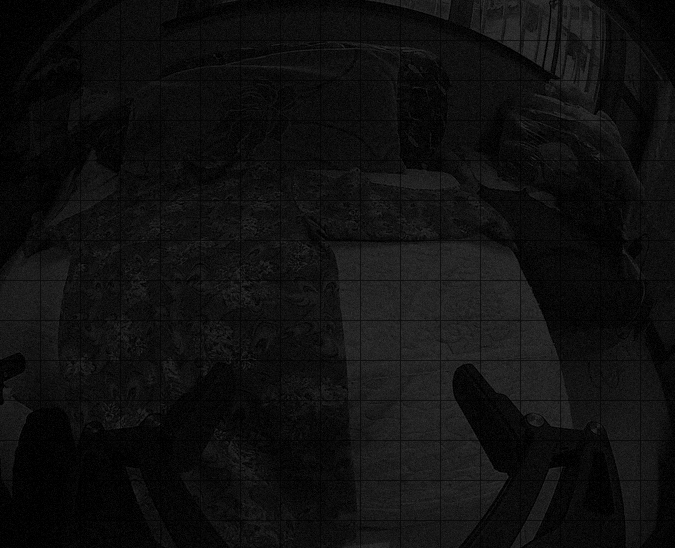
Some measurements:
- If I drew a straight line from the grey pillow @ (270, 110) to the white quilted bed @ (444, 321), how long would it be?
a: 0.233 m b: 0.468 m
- b
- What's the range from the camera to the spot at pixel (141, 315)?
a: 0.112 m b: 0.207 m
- b
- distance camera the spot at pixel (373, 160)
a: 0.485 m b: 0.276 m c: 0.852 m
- a
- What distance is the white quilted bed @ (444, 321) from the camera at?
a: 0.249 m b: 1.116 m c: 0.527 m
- a
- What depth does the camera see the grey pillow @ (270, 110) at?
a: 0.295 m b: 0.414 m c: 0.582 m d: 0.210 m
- b
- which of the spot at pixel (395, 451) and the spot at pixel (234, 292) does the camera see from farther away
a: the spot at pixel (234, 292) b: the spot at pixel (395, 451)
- a
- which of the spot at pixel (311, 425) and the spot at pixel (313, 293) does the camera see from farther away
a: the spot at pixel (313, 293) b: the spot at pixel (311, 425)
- a
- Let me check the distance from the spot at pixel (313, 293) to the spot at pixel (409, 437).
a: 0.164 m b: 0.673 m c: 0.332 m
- a
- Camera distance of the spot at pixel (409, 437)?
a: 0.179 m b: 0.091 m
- a
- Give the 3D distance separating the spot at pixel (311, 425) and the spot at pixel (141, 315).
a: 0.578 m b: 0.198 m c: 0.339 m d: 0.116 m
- b
